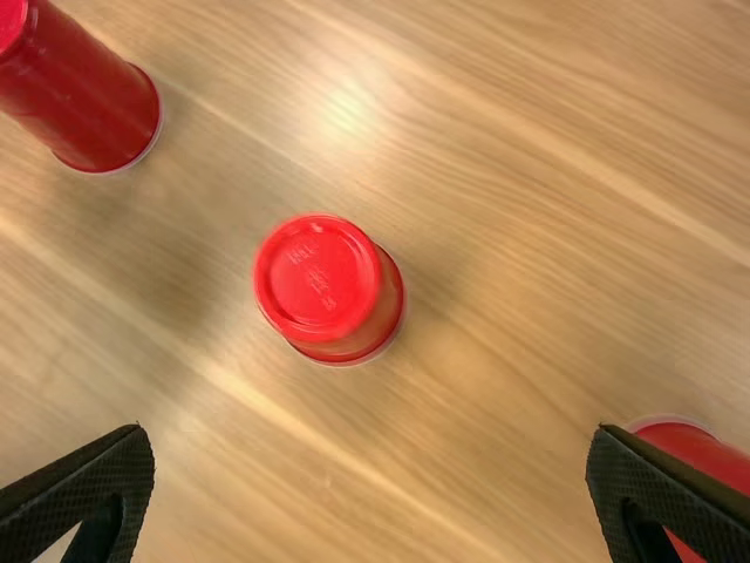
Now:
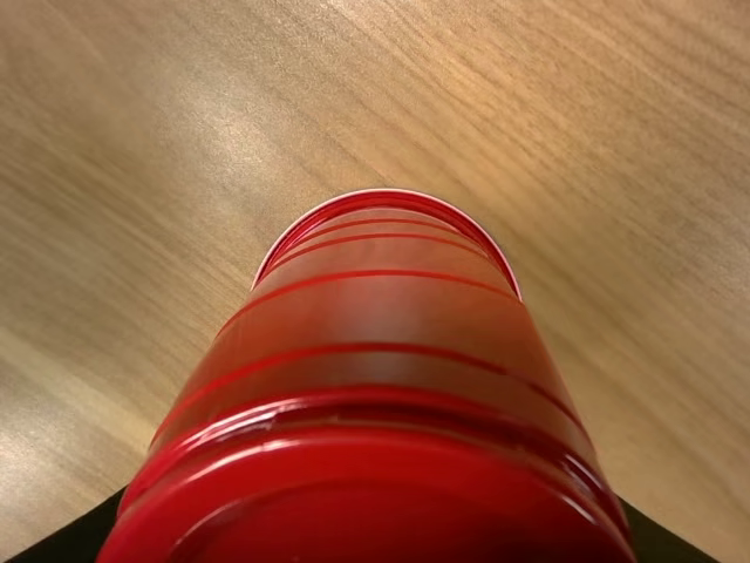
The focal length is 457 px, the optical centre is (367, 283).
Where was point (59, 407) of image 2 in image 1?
[167, 357]
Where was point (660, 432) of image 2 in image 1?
[474, 341]
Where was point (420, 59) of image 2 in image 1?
[338, 183]
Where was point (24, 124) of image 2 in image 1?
[169, 220]
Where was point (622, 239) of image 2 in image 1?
[435, 248]
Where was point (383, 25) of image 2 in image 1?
[322, 172]
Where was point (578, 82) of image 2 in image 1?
[403, 187]
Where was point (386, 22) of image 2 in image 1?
[323, 171]
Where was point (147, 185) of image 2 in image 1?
[222, 242]
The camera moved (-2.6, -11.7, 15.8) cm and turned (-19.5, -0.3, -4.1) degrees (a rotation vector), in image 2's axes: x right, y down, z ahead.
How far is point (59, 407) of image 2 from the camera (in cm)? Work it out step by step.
Match in image 1: (167, 357)
Lens distortion: small
With the camera's turn undone = (167, 357) rotated by (19.5, 0.3, 4.1) degrees = (169, 185)
Shift in y = 185 - 407 = -222 px
Pixels from centre = 185 - 283 = -98 px
Depth = (focal length * move down - pixels from centre * move ahead) / shift = (457 * (-11.7) - (-98) * 15.8) / (-222) = (-5346.9 - (-1548.4)) / (-222) = -3798.5 / (-222) = 17.1 cm
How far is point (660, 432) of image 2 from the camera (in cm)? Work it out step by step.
Match in image 1: (474, 341)
Lens distortion: small
With the camera's turn undone = (474, 341) rotated by (19.5, 0.3, 4.1) degrees = (479, 192)
Shift in y = 192 - 432 = -240 px
Pixels from centre = 192 - 283 = -91 px
Depth = (focal length * move down - pixels from centre * move ahead) / shift = (457 * (-11.7) - (-91) * 15.8) / (-240) = (-5346.9 - (-1437.8)) / (-240) = -3909.1 / (-240) = 16.3 cm
